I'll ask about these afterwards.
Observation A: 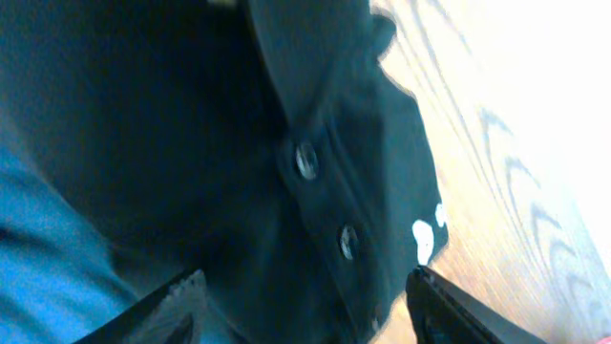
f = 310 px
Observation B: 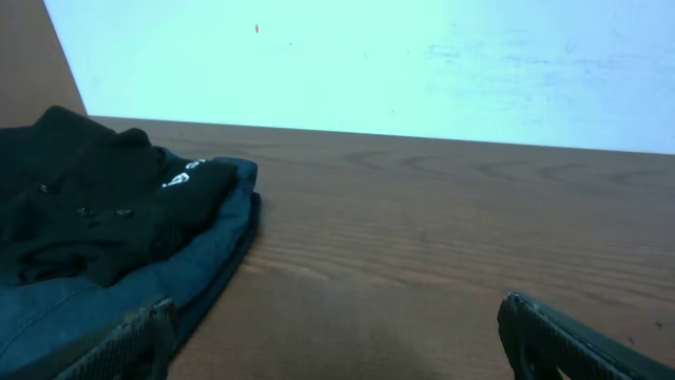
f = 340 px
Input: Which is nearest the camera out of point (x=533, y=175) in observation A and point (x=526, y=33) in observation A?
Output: point (x=526, y=33) in observation A
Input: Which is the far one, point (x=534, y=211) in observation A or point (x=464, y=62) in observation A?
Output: point (x=534, y=211) in observation A
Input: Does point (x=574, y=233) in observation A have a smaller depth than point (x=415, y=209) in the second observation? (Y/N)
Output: N
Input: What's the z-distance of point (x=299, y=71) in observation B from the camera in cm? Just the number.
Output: 57.6
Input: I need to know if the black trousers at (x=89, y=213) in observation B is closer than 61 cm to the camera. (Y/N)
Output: Y
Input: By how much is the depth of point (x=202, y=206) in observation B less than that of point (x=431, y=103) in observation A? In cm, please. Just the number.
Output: 6.3
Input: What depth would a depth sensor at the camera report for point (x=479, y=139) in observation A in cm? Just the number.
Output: 39.3
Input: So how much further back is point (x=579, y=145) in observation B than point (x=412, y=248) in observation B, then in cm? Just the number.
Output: 22.1
